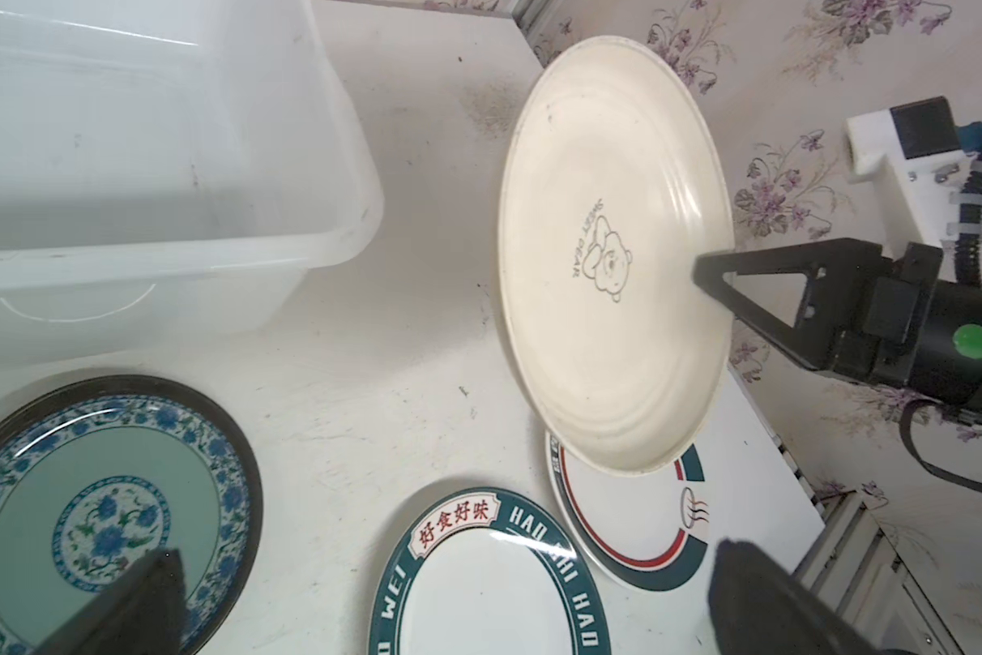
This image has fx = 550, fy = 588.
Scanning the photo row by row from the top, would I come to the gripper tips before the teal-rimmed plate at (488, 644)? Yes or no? Yes
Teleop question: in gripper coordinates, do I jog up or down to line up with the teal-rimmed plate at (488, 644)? down
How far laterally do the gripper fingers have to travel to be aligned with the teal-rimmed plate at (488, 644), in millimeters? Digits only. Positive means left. -23
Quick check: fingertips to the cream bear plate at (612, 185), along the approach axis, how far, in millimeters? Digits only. 215
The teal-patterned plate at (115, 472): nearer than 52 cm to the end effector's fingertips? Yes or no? Yes
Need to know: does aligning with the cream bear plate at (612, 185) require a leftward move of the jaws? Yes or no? No
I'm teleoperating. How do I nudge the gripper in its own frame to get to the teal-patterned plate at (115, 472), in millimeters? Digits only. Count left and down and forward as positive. [190, 147, 162]
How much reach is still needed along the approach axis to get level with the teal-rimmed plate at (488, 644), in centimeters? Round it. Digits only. 15
